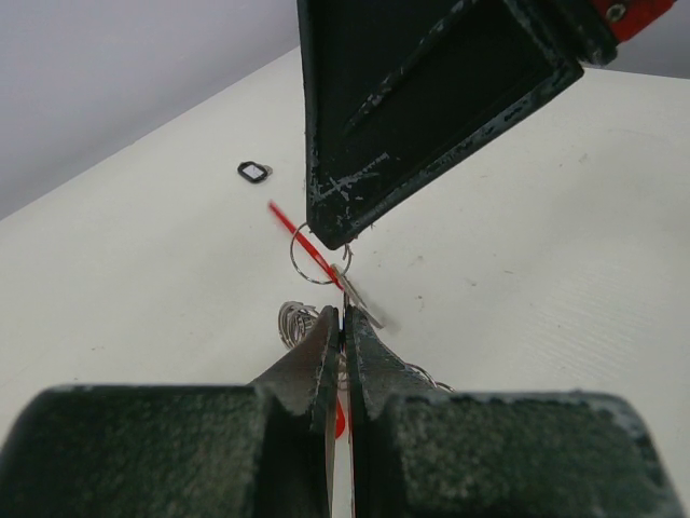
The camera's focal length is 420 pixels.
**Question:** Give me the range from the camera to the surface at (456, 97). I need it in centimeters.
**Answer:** Approx. 9.3 cm

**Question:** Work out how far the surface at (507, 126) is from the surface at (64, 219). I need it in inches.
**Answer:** Approx. 20.9 in

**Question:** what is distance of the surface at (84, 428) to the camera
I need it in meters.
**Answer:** Approx. 0.032 m

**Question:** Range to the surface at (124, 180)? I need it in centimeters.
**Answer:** Approx. 51.9 cm

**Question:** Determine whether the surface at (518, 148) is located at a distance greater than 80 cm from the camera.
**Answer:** No

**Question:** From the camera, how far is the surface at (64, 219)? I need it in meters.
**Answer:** Approx. 0.481 m

